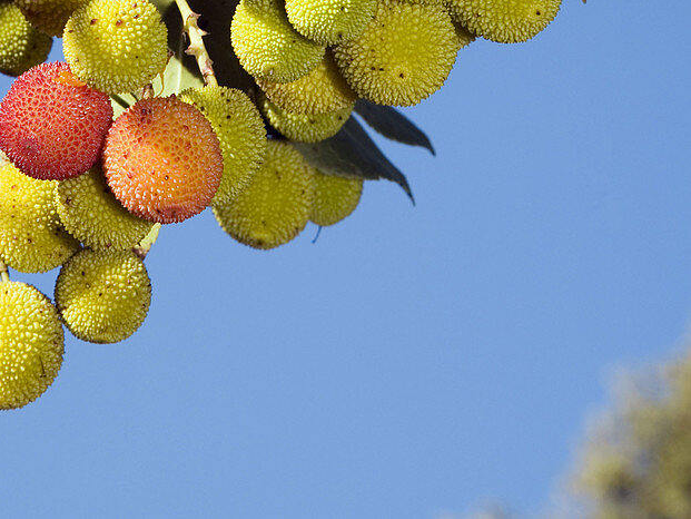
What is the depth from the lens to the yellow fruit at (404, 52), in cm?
49.0
